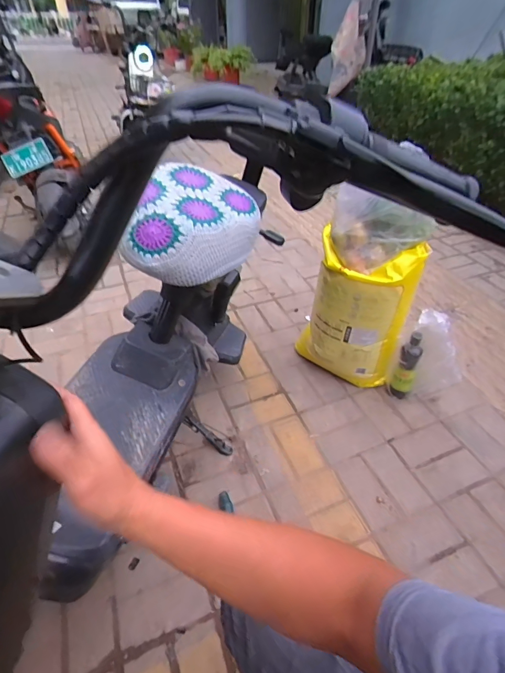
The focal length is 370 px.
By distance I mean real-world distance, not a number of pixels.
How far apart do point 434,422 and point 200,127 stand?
1.161 m

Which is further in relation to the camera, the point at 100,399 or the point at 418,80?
the point at 418,80

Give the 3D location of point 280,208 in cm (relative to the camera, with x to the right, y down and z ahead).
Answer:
(16.3, -74.8, 216.9)

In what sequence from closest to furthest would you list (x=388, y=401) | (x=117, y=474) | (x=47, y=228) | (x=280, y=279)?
(x=47, y=228)
(x=117, y=474)
(x=388, y=401)
(x=280, y=279)

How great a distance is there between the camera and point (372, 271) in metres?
0.988

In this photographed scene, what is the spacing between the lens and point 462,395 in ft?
3.820

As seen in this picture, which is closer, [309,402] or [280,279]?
[309,402]

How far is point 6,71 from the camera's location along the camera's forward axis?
195.5cm

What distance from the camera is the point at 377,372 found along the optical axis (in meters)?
1.184

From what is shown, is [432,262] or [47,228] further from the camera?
[432,262]

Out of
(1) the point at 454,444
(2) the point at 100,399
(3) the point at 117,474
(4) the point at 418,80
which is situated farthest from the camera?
(4) the point at 418,80

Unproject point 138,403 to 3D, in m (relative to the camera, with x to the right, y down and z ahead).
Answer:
(-0.250, 0.147, 0.819)

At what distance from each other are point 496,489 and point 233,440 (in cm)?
71.3

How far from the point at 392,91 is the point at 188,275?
94.01 inches

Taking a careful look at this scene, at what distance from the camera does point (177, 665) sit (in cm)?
72.0

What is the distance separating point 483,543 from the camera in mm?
877

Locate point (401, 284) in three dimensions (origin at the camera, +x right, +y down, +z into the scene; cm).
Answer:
(38.6, -13.4, 96.6)

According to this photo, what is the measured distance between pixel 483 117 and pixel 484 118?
1.2 centimetres

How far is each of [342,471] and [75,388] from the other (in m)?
0.711

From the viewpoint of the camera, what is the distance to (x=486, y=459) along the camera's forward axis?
40.64 inches

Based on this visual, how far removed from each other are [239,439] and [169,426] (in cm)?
33.4

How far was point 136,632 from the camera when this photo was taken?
0.760 metres

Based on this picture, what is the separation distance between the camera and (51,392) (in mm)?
313
